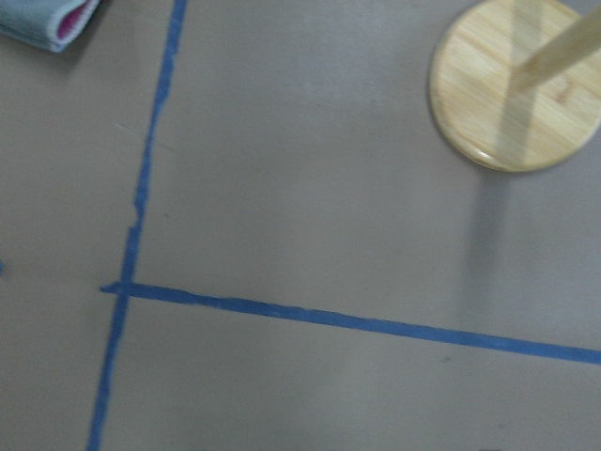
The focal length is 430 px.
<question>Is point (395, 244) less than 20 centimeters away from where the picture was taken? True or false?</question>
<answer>false</answer>
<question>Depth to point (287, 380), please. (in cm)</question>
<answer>33.3 centimeters</answer>
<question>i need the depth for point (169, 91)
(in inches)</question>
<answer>13.3 inches</answer>
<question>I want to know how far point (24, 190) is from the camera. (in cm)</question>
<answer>33.4 centimeters</answer>
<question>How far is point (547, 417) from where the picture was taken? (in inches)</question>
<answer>13.2 inches</answer>
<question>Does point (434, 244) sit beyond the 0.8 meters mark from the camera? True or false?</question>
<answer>false</answer>
